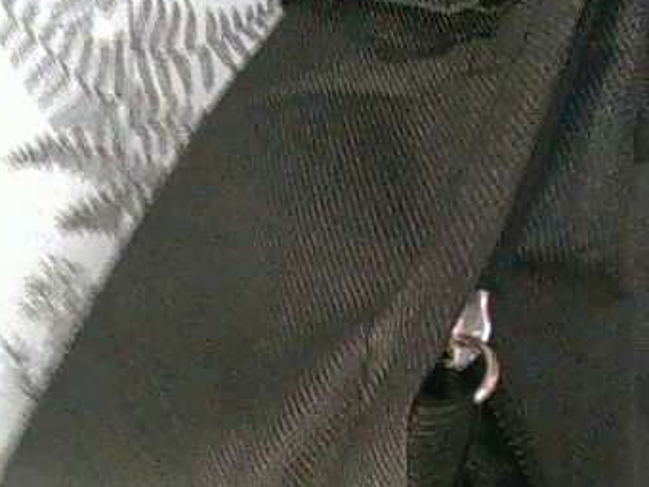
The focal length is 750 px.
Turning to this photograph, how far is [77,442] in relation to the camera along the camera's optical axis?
15.4 centimetres

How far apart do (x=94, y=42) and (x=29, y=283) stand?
61 millimetres

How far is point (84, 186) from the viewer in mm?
197

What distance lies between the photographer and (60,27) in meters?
0.190

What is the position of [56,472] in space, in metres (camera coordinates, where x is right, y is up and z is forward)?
(-0.055, -0.048, 0.158)

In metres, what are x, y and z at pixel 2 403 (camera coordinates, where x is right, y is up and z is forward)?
(-0.078, -0.039, 0.188)

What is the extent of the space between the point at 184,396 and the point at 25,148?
8.6 centimetres

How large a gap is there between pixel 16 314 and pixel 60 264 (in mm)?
16

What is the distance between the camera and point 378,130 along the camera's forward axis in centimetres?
13.2

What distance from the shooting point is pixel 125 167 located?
20.2 cm

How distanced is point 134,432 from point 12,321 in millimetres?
65

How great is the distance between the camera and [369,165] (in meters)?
0.129

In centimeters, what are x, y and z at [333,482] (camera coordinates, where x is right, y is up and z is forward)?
(0.1, -3.5, 10.7)

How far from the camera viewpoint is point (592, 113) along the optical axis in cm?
11.3

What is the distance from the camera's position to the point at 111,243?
0.661 ft

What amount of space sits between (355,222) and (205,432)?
0.044 m

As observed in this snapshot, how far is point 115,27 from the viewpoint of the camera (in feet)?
0.649
